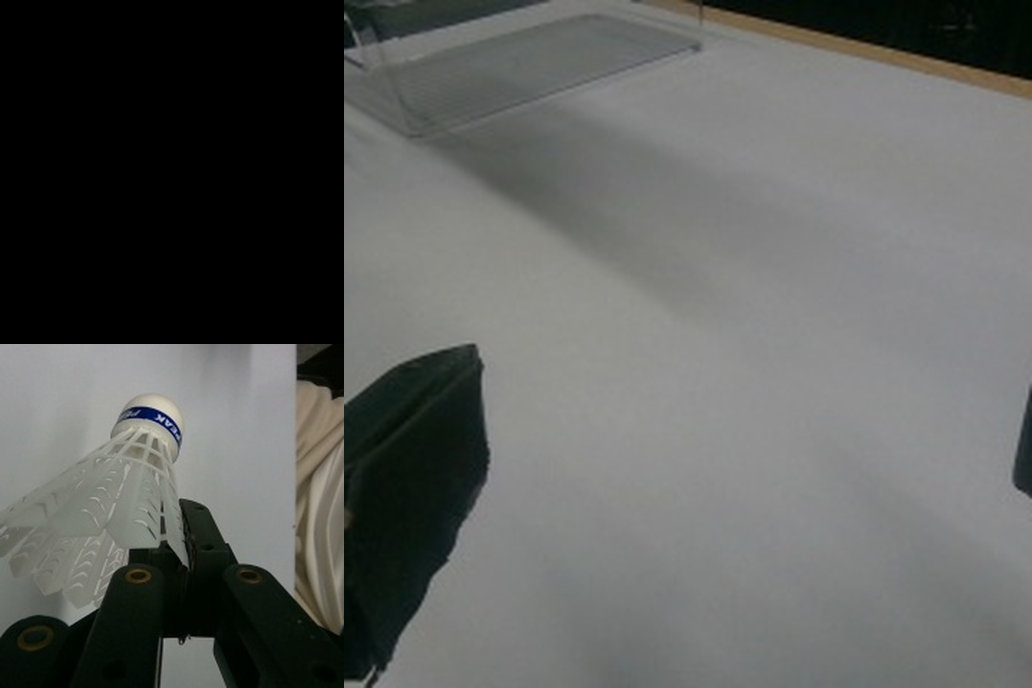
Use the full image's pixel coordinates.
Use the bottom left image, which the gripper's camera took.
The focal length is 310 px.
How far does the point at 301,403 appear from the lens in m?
0.364

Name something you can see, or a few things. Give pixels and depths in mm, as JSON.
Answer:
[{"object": "white plastic shuttlecock", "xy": [106, 503], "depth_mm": 94}]

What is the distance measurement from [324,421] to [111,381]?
24.5 cm

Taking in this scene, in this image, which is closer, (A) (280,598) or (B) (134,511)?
(A) (280,598)

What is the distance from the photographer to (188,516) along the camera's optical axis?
4.25 inches

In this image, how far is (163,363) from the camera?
0.917 ft

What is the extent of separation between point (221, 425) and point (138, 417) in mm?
185

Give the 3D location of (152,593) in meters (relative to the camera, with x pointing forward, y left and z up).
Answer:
(0.068, 0.004, -0.017)

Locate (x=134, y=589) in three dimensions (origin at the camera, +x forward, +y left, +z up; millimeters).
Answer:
(69, 9, -17)

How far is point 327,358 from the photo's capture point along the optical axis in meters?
0.441

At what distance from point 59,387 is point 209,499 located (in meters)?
0.160

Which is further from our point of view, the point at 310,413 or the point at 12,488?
the point at 310,413

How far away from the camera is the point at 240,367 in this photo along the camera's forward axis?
294mm

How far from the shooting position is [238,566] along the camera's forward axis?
8.0cm

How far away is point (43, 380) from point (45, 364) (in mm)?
14

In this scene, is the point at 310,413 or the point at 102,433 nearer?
the point at 102,433

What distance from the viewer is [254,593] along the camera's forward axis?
0.228 feet

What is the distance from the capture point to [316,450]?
13.99 inches
